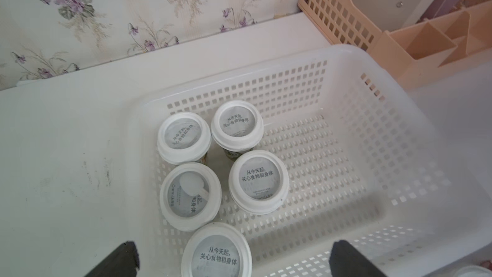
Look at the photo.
Prompt: Would you say the white perforated basket at (360, 175) is less than 60 cm from the gripper's fingertips?
Response: Yes

